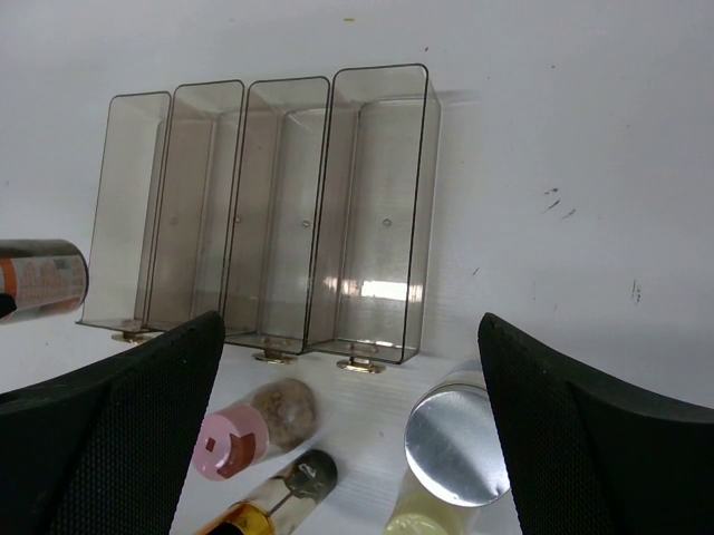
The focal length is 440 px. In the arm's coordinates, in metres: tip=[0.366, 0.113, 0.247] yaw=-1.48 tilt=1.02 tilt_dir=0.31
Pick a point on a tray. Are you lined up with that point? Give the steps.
Tray: at (379, 167)
Going straight down, the gripper lands at: (454, 316)
Error right in the picture: about -0.063 m
Error up in the picture: about 0.133 m
Picture right, in the arm's axes = (cos(yaw), sin(yaw)) = (cos(-1.48), sin(-1.48)) = (0.091, -0.996)
Picture up, in the arm's axes = (-sin(yaw), cos(yaw)) = (0.996, 0.091)
Move = error right * picture right + error up * picture up = -0.063 * (0.091, -0.996) + 0.133 * (0.996, 0.091) = (0.127, 0.075) m
New position = tip + move = (0.366, 0.113) + (0.127, 0.075) = (0.493, 0.188) m
Distance to move = sqrt(0.127^2 + 0.075^2) = 0.147 m
Lined up (within 0.02 m)? 0.147 >= 0.02, so no
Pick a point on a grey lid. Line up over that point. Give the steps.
Grey lid: at (457, 440)
Going straight down, the gripper lands at: (454, 316)
Error right in the picture: about 0.024 m
Error up in the picture: about -0.058 m
Picture right, in the arm's axes = (cos(yaw), sin(yaw)) = (cos(-1.48), sin(-1.48)) = (0.091, -0.996)
Picture up, in the arm's axes = (-sin(yaw), cos(yaw)) = (0.996, 0.091)
Move = error right * picture right + error up * picture up = 0.024 * (0.091, -0.996) + (-0.058) * (0.996, 0.091) = (-0.056, -0.029) m
New position = tip + move = (0.366, 0.113) + (-0.056, -0.029) = (0.310, 0.084) m
Distance to move = sqrt((-0.056)^2 + (-0.029)^2) = 0.063 m
Lined up to begin with (within 0.02 m)? 0.063 >= 0.02, so no
